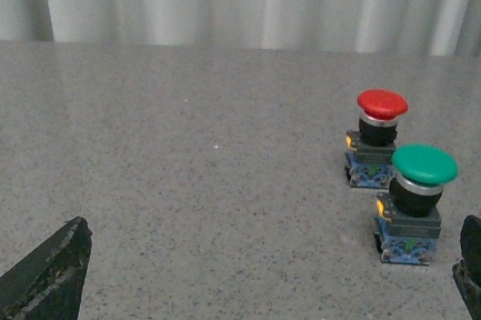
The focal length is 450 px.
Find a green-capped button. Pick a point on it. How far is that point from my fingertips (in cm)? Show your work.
Where the fingertips would meet: at (267, 224), depth: about 10.2 cm
Green-capped button: at (424, 163), depth: about 26.8 cm
Ahead = object depth - fingertip depth = 26.8 - 10.2 = 16.6 cm
Right of the fingertips: about 11.0 cm
Down from the fingertips: about -0.1 cm
Straight-line distance = sqrt(ahead^2 + right^2 + down^2) = sqrt(16.6^2 + 11.0^2 + (-0.1)^2) = 19.9 cm
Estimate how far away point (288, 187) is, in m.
0.371
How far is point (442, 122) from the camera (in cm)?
48.0
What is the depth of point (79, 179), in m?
0.375
